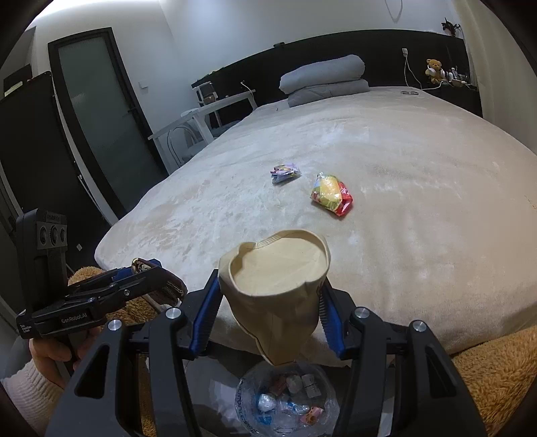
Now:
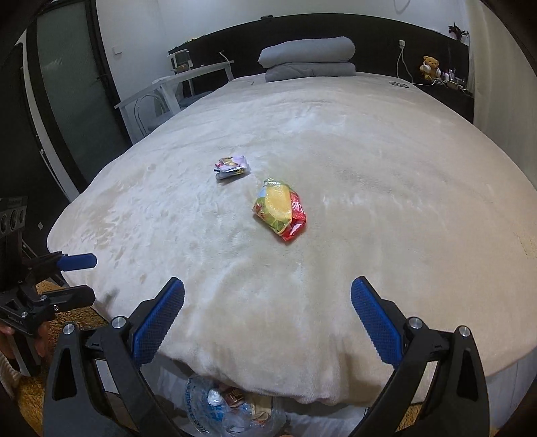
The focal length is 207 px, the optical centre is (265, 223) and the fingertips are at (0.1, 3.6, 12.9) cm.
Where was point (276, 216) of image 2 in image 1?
[330, 198]
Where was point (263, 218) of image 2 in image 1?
[320, 202]
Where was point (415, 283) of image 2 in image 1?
[442, 235]
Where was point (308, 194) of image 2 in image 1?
[349, 186]
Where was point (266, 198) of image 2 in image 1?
[320, 187]
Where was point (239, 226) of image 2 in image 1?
[300, 211]
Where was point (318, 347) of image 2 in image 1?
[379, 285]
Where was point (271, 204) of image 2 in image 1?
[325, 190]
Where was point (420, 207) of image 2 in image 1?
[437, 185]
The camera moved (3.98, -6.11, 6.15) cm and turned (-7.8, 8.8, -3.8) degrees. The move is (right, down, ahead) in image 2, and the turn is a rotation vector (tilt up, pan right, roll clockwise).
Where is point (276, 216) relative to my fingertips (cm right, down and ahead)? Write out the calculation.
In image 1: (330, 198)
Lens distortion: small
With the camera's turn undone = (330, 198) rotated by (7.8, -8.8, 3.8) degrees = (300, 173)
Disparity in y = 173 − 216 = -43 px
Pixels from centre = 173 − 223 = -50 px
Depth = (focal length × move down − pixels from centre × move ahead) / disparity = (207 × (-6.11) − (-50) × 6.15) / (-43) = (-1264.77 − (-307.5)) / (-43) = -957.27 / (-43) = 22.3 cm
Right of the camera = (x − centre x) × depth / focal length = (276 − 265) × 22.3 / 207 = 1.2 cm
Down from the camera = (y − centre y) × depth / focal length = (216 − 223) × 22.3 / 207 = -0.8 cm
From the fingertips = (right, down, depth) − fingertips = (1.2, -0.8, 22.3) − (0.1, 3.6, 12.9) = (1.1, -4.4, 9.4) cm
If I closed now, would that point be between the fingertips? no
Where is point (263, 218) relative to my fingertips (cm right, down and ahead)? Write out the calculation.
In image 1: (320, 202)
Lens distortion: small
With the camera's turn undone = (320, 202) rotated by (7.8, -8.8, 3.8) degrees = (290, 177)
Disparity in y = 177 − 218 = -41 px
Pixels from centre = 177 − 223 = -46 px
Depth = (focal length × move down − pixels from centre × move ahead) / disparity = (207 × (-6.11) − (-46) × 6.15) / (-41) = (-1264.77 − (-282.9)) / (-41) = -981.87 / (-41) = 23.9 cm
Right of the camera = (x − centre x) × depth / focal length = (263 − 265) × 23.9 / 207 = -0.2 cm
Down from the camera = (y − centre y) × depth / focal length = (218 − 223) × 23.9 / 207 = -0.6 cm
From the fingertips = (right, down, depth) − fingertips = (-0.2, -0.6, 23.9) − (0.1, 3.6, 12.9) = (-0.3, -4.2, 11.0) cm
If I closed now, would that point be between the fingertips? no
